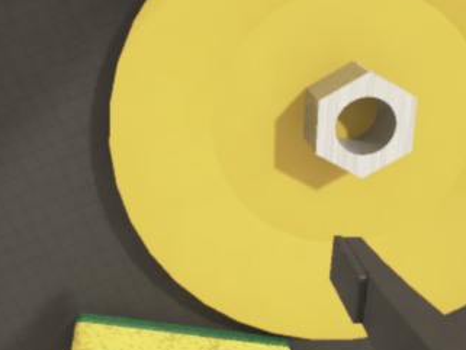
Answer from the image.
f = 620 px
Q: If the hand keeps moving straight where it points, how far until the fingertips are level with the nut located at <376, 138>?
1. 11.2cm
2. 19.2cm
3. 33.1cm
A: 1
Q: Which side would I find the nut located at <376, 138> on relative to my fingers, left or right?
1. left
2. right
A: 2
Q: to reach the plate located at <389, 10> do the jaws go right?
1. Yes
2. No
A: 1
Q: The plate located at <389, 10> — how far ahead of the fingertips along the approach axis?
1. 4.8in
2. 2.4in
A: 1
